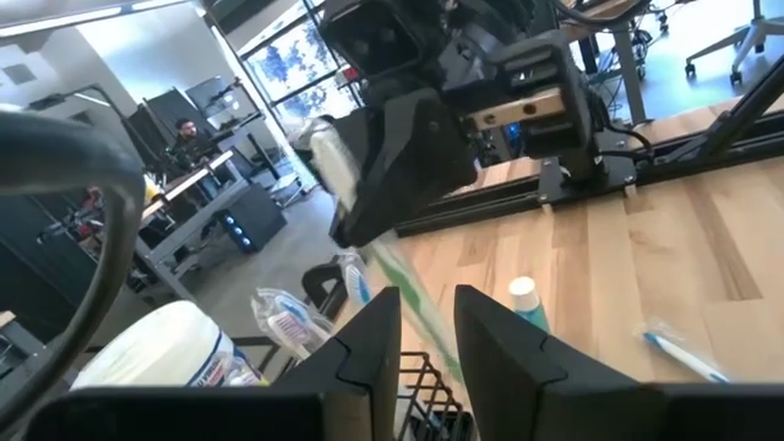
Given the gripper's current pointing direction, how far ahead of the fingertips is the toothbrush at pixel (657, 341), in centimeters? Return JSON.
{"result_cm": 18.1}

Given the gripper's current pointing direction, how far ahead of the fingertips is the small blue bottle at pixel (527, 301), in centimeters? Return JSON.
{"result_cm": 19.6}

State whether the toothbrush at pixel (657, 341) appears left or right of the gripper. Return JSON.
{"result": "right"}

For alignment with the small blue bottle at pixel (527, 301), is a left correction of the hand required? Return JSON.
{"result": false}

